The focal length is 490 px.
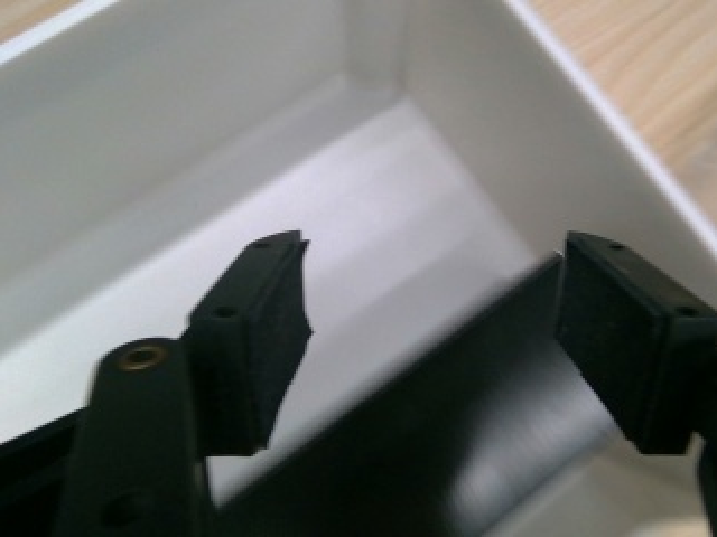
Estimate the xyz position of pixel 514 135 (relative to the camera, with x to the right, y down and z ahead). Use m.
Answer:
(0.050, -0.043, 0.152)

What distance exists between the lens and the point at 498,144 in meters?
0.163

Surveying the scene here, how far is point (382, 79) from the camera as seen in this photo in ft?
0.647

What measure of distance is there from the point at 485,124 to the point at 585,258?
8.7cm

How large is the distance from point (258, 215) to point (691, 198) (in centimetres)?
17.8

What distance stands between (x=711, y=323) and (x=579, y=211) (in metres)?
0.082

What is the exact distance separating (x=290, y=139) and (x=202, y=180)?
0.124 ft

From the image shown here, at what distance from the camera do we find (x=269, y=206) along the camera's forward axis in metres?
0.196

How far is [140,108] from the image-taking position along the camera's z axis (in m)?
0.161

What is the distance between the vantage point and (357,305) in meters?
0.188

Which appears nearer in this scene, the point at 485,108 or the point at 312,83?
the point at 485,108

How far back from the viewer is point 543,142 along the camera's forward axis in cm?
14.1

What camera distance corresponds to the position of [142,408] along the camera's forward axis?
2.49 inches

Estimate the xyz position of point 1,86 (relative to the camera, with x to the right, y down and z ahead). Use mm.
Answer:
(-90, -46, 130)

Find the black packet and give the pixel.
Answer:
(464,426)

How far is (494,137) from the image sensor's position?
16.3 centimetres

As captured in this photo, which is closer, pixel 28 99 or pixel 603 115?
pixel 603 115

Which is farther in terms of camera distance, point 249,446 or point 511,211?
point 511,211
